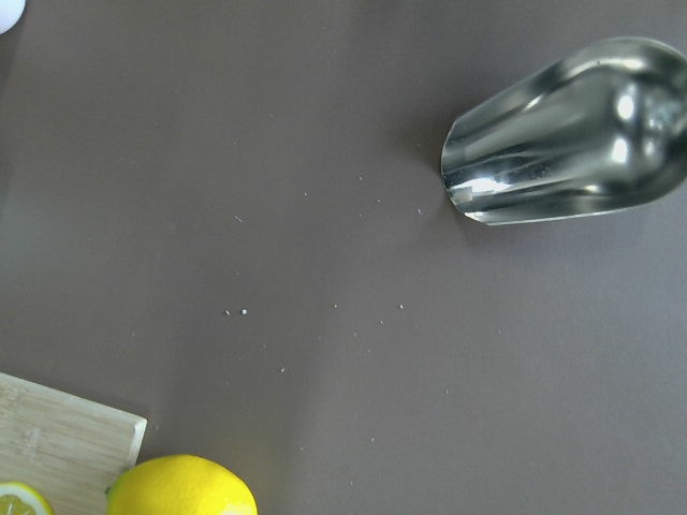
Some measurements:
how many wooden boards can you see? there is one wooden board.
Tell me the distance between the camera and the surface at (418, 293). 32.9 cm.
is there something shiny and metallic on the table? yes, there's a shiny metal object on the table.
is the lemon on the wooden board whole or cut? the lemon on the board is cut.
